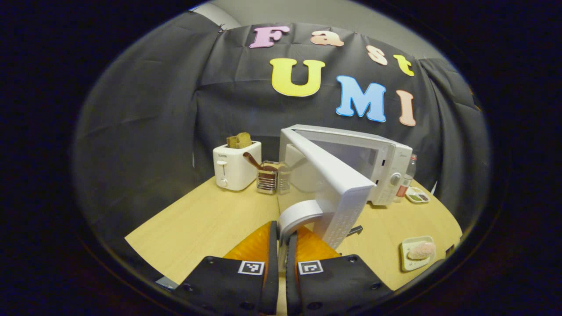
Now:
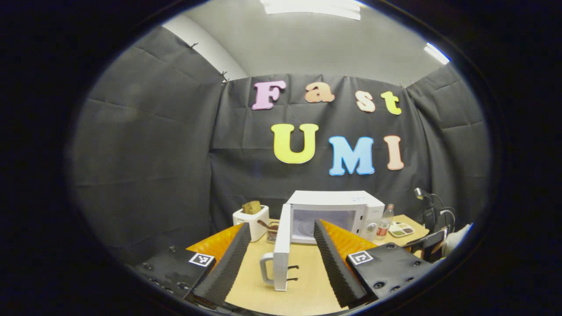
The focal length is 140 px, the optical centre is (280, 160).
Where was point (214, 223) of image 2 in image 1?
[198, 171]
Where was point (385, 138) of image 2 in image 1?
[398, 92]
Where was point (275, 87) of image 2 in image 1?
[278, 31]
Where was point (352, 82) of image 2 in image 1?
[363, 38]
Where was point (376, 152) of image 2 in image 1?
[389, 101]
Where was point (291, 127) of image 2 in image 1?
[294, 61]
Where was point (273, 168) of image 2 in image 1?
[269, 103]
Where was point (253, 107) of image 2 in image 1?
[251, 45]
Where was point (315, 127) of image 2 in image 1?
[321, 64]
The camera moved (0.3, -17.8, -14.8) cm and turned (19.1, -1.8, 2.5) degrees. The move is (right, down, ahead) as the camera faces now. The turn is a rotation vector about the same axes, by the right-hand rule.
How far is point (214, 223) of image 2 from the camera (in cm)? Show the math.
Same point in image 1: (198, 171)
Lens distortion: too large to triangulate
Estimated depth ≈ 101.6 cm
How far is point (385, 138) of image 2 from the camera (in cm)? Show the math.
Same point in image 1: (398, 92)
Lens distortion: too large to triangulate
Estimated depth ≈ 92.8 cm
